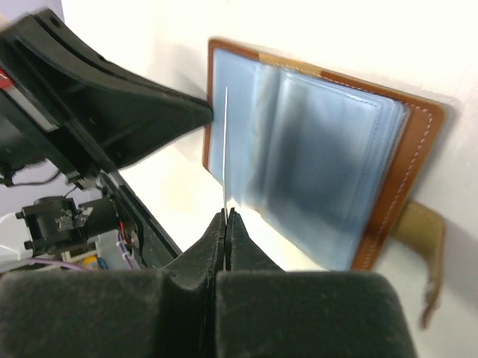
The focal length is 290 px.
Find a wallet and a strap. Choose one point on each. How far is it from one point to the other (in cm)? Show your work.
Wallet: pixel (326, 147), depth ≈ 13.8 cm
Strap: pixel (419, 227), depth ≈ 12.2 cm
Difference in the image plane ≈ 5.0 cm
Depth difference = 13.8 − 12.2 = 1.6 cm
Straight-line distance = √(difference in the image plane² + depth difference²) = √(5.0² + 1.6²) = 5.2 cm
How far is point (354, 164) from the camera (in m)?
0.129
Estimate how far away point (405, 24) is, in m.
0.111
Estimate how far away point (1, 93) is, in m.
0.152
